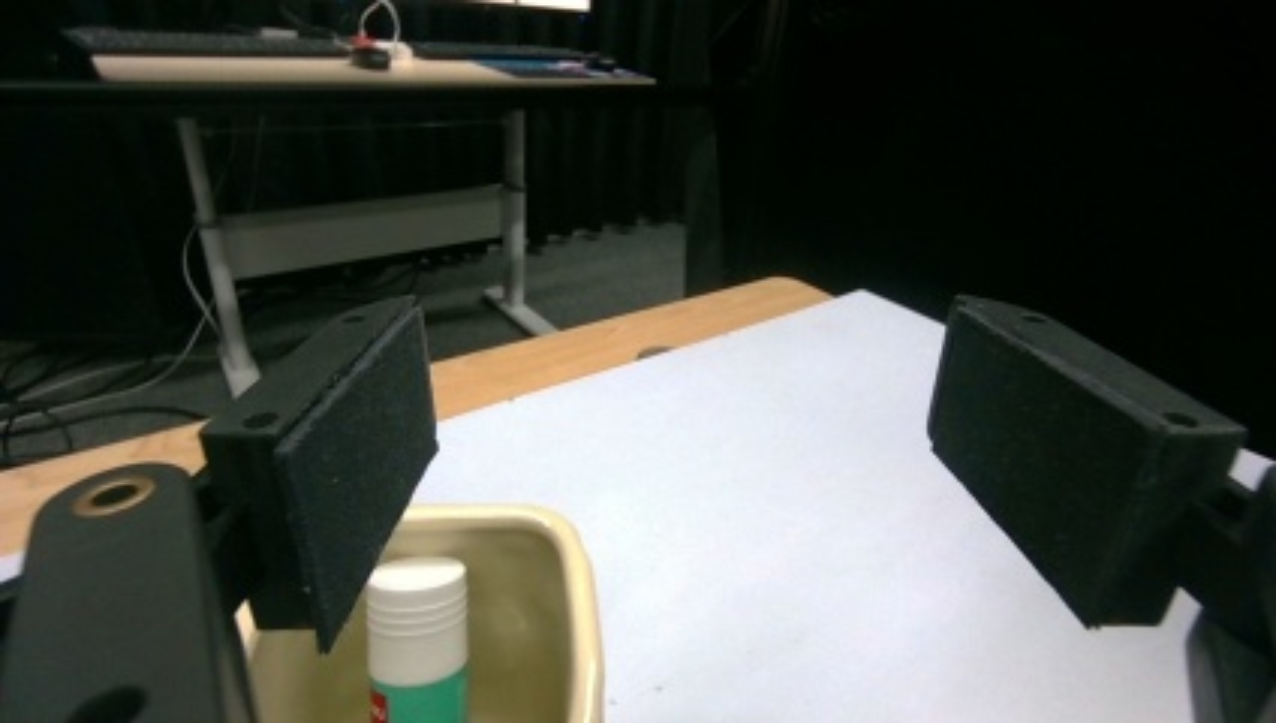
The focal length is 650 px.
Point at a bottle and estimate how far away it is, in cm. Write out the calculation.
Pixel: (419, 640)
Edge pixels: (368, 640), (464, 640)
Apparent span = 464 - 368 = 96 px
Physical span ≈ 2.4 cm
Distance = focal length · physical span / apparent span = 650 · 2.4 / 96 = 16.2 cm
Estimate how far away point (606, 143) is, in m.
2.52
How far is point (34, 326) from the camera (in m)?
1.48
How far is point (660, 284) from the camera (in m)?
2.34
